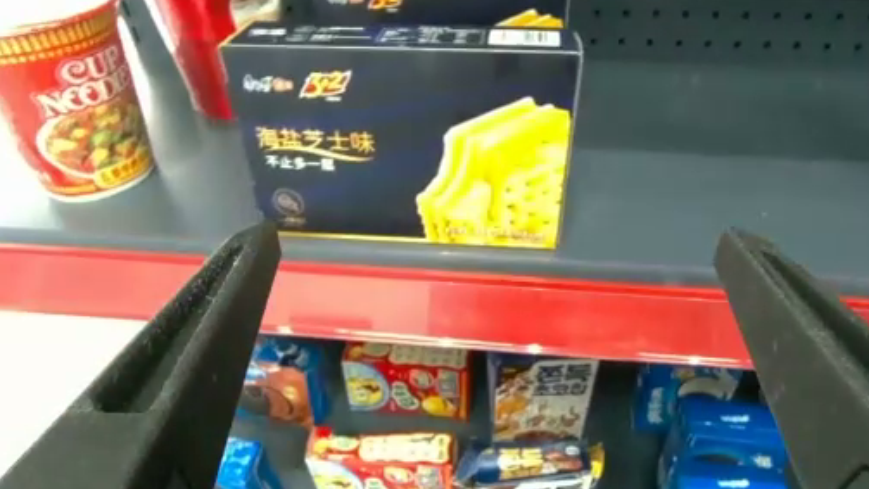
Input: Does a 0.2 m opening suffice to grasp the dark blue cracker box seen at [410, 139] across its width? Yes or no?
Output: yes
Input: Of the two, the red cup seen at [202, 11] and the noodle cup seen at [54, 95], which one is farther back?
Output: The red cup sits farther back.
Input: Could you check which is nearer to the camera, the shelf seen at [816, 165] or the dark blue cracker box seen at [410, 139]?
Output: The dark blue cracker box is closest.
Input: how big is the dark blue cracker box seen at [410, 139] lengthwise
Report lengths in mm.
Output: Around 174 mm long.
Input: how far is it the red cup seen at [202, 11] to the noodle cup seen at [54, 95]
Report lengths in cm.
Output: It's about 12.5 cm.
